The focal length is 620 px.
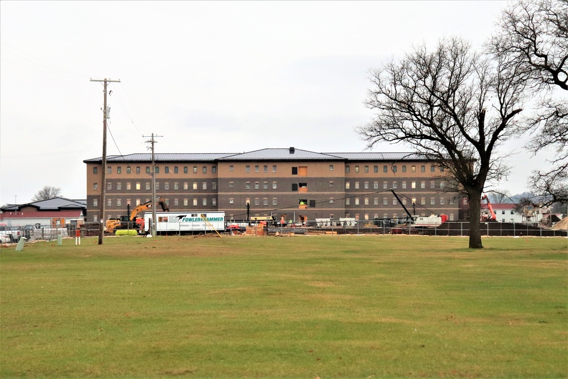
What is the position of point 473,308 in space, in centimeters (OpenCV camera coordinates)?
(479, 299, 1573)

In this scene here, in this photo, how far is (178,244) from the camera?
49656 mm

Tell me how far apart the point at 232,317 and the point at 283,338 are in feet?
8.38

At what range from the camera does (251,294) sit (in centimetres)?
1834

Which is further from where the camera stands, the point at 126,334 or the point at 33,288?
the point at 33,288

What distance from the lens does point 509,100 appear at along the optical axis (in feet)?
136

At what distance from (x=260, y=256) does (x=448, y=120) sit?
17.5 meters

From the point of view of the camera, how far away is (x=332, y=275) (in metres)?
24.6

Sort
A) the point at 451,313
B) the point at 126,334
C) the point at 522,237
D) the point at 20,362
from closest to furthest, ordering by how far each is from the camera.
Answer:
the point at 20,362, the point at 126,334, the point at 451,313, the point at 522,237

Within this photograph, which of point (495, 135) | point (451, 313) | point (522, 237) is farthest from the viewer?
point (522, 237)

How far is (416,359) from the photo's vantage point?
1017 cm

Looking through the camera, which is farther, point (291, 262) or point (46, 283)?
point (291, 262)

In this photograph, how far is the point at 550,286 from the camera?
20438 mm

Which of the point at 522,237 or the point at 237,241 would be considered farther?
the point at 522,237

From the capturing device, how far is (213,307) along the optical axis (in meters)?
15.6

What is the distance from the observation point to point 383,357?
34.0ft

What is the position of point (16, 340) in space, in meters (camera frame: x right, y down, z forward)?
(-5.07, 2.86, 11.81)

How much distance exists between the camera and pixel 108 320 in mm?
13797

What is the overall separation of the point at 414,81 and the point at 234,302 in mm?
31450

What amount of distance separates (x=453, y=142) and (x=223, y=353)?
3648 centimetres

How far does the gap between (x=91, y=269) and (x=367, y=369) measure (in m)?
19.8

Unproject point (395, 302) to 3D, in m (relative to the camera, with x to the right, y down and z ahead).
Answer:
(2.98, 3.02, 16.69)

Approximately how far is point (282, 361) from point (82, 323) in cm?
557
